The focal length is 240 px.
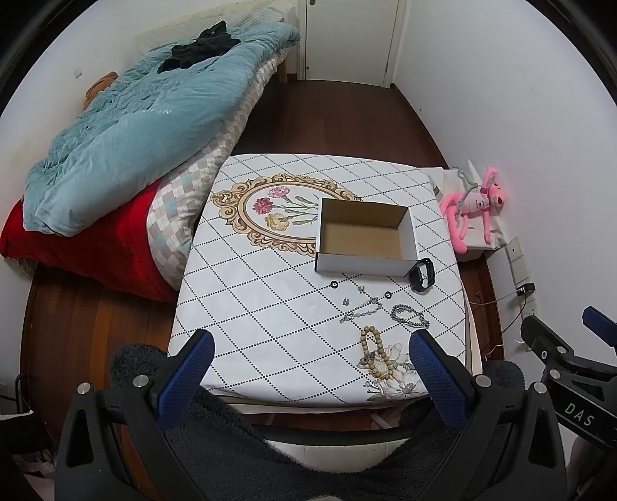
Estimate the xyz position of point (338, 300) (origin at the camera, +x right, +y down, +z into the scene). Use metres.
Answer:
(0.050, 0.068, 0.414)

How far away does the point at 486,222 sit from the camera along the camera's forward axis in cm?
78.5

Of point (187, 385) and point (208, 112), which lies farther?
point (208, 112)

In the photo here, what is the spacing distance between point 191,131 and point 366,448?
2.609 feet

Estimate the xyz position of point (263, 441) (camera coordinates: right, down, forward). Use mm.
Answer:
(-75, 284, 291)

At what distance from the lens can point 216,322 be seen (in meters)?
0.385

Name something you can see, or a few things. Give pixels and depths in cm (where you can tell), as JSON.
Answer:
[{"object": "wooden bead bracelet", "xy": [376, 356]}, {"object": "blue duvet", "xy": [135, 123], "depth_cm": 39.3}, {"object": "thick silver bracelet", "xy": [409, 316]}, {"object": "black wristband", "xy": [422, 274], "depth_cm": 44.1}, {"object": "thin silver chain", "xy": [360, 310]}, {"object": "grey fleece sleeve", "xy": [269, 454], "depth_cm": 26.8}]

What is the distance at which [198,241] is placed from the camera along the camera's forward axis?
45.8cm

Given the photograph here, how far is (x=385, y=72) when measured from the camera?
1.695 meters

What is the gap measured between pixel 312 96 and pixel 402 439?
7.111 feet

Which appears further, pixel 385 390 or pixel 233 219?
pixel 233 219

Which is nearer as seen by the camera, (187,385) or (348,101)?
(187,385)

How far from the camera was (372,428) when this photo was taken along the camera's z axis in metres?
0.640

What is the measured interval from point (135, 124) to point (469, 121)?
1398 millimetres

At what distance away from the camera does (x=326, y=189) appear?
0.531 meters

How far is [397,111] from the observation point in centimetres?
160.8

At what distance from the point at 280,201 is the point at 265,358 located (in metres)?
0.330

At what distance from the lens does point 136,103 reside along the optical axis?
25.74 inches
